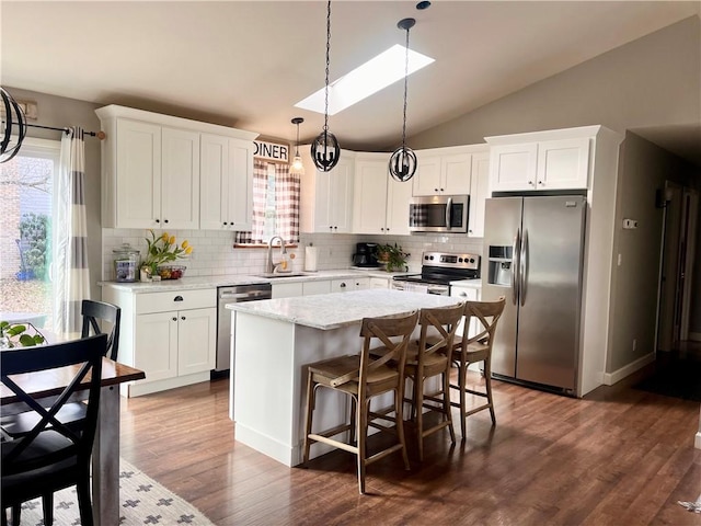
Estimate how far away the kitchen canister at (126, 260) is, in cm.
466.8
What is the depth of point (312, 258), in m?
6.195
